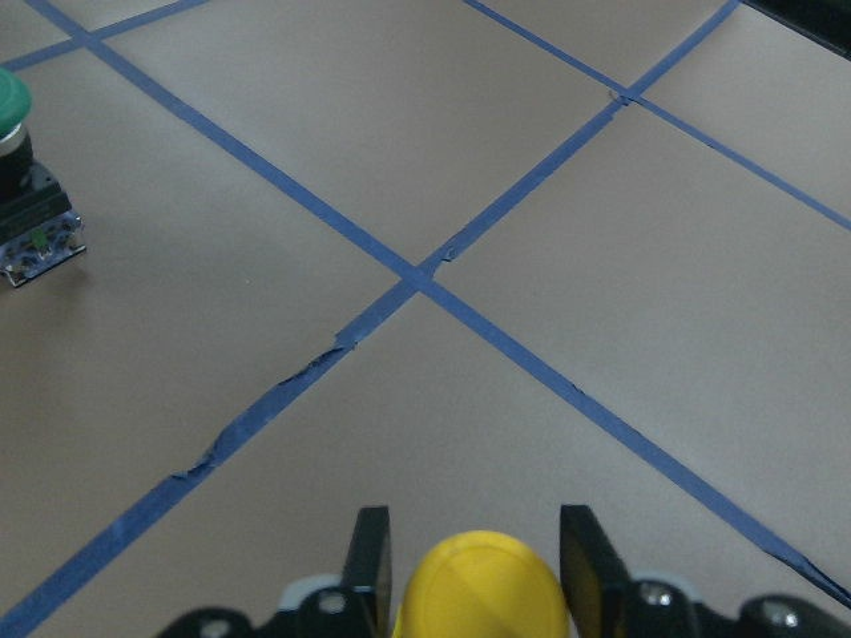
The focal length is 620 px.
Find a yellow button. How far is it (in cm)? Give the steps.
Location: (480, 585)
Edges: (408, 584), (559, 584)
Size in pixels = 559 - 408 = 151 px
Real size ≈ 3.5 cm
Depth = focal length * real size / size in pixels = 620 * 3.5 / 151 = 14.4 cm
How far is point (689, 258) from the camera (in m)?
0.34
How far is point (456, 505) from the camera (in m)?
0.23
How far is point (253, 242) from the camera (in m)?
0.29
